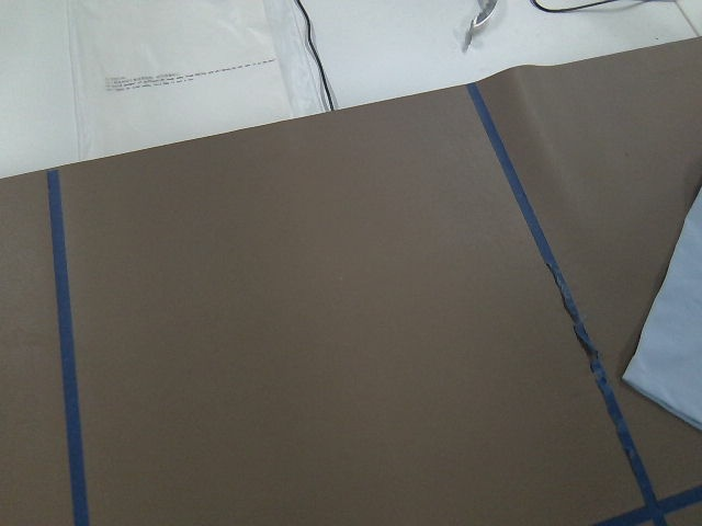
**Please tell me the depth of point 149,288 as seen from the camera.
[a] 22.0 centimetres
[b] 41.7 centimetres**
b

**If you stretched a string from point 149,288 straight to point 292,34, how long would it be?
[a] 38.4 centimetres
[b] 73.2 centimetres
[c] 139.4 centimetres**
a

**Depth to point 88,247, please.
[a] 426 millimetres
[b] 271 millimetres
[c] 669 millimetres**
a

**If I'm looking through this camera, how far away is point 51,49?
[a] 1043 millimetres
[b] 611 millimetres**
b

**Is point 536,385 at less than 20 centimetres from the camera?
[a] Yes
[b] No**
b

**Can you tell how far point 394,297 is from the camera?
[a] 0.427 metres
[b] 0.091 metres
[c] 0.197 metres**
a

